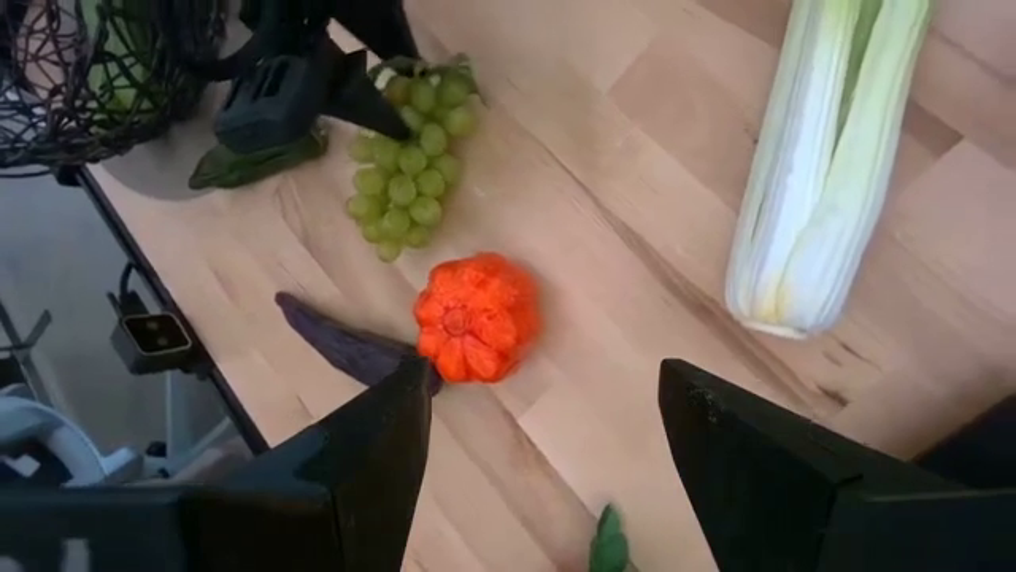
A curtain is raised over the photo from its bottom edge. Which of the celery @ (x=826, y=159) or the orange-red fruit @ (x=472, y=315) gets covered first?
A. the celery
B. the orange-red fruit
B
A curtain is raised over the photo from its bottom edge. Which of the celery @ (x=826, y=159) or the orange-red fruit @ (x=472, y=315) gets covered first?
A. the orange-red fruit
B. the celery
A
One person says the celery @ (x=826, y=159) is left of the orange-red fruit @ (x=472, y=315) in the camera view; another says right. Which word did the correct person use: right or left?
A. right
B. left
A
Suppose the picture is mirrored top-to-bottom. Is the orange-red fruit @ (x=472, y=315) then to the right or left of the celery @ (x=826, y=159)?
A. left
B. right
A
